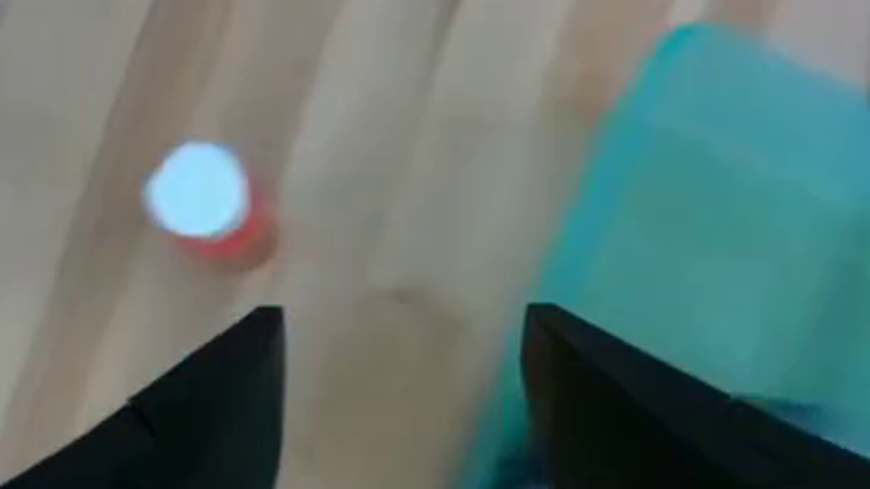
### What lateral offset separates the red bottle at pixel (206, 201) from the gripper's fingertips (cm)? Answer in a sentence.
Lining my fingers up with the red bottle at pixel (206, 201) takes a sideways move of 5.0 cm to the left.

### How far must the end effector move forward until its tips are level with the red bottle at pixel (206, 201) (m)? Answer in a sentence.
The remaining forward travel before the fingers are even with the red bottle at pixel (206, 201) is 0.107 m.

